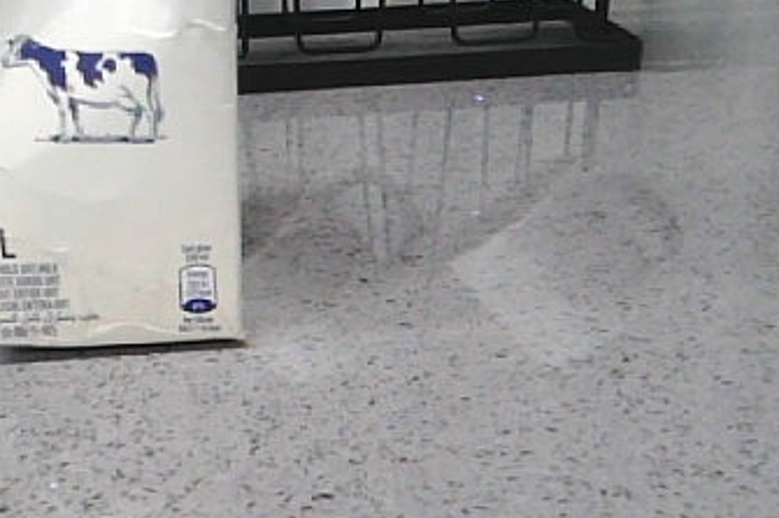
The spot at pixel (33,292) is 0.022 m above the work surface.
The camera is 0.145 m above the work surface.
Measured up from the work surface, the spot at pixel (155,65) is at 0.081 m.
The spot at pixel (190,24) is 0.091 m above the work surface.
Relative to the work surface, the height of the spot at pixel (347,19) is 0.016 m.
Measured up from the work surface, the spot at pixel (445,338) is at 0.000 m.
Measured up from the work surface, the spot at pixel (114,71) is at 0.080 m.
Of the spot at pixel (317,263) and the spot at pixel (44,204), the spot at pixel (317,263) is lower.
